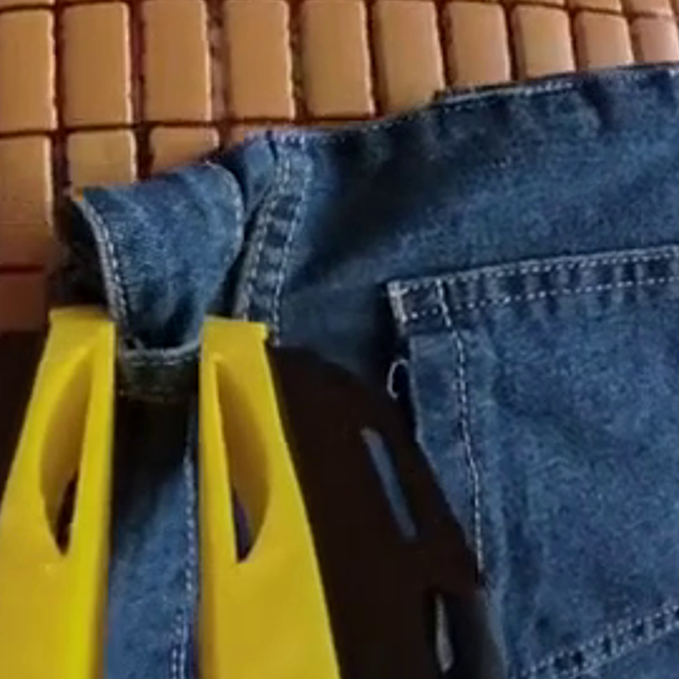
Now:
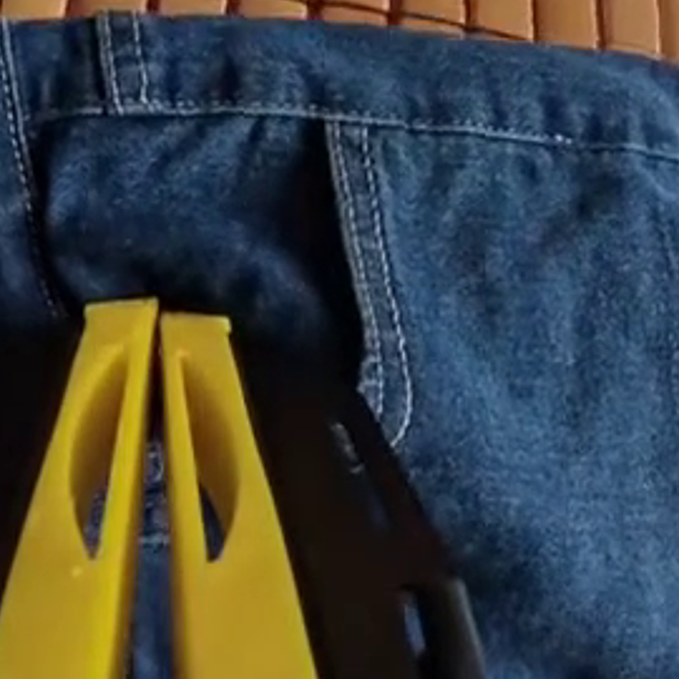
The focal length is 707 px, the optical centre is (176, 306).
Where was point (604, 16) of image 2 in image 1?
out of view
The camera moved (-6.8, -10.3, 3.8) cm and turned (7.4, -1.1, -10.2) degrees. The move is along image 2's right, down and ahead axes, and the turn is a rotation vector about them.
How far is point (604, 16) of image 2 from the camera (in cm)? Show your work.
Same point in image 1: out of view, so can't triangulate
Depth ≈ 20.1 cm
